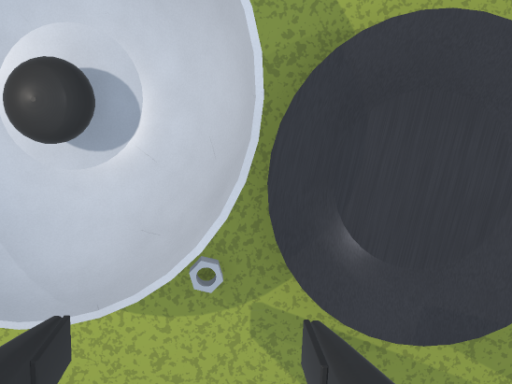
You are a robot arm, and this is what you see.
Check: the bowl near (6, 193) lies to the left of the end effector? (yes/no)
yes
How far left or right should I steer the arm to line up with the ball near (49, 100)?
Roughly 6.1 cm left for the ball near (49, 100).
From the wrist camera's point of view, how high or low is the ball near (49, 100) relative to the gripper's aim?
Approximately 8.1 cm up.
What's nearer the fingertips, the plate near (437, 177) or the spot at pixel (119, 263)?
The spot at pixel (119, 263) is nearest.
What horizontal-and-vertical displacement aligns the gripper with the spot at pixel (311, 124)?
Go 5.6 cm right and 6.9 cm up.
camera to the bowl near (6, 193) distance pls
Approximately 22.7 cm.
How far apart are the jaw tips and the nut near (205, 284)?
approx 8.8 cm
How far ahead along the tool axis is the ball near (49, 100) from the TCP?
Close to 5.1 cm.
